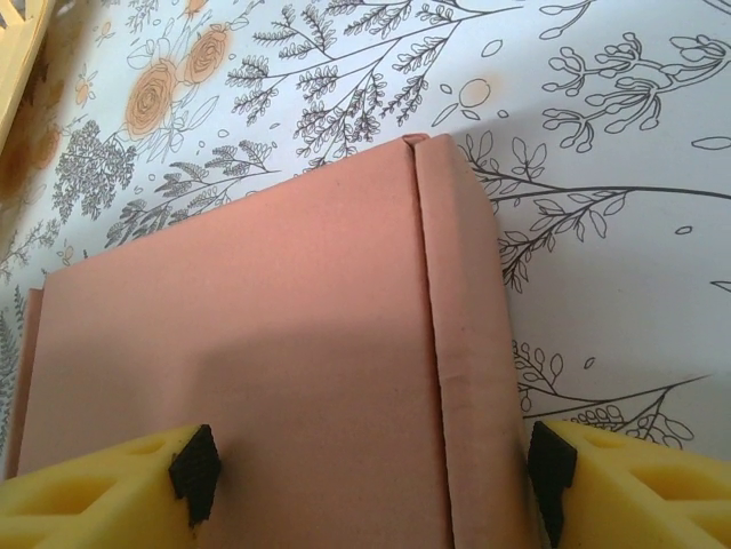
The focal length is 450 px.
> After going 0.029 m forward, am I still short of the box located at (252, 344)? Yes or no?
No.
> What left-right shift would put the TCP in line with the box?
Left 0.027 m.
> My hand camera: how far up or down to the box from my aim?
Up 0.015 m.
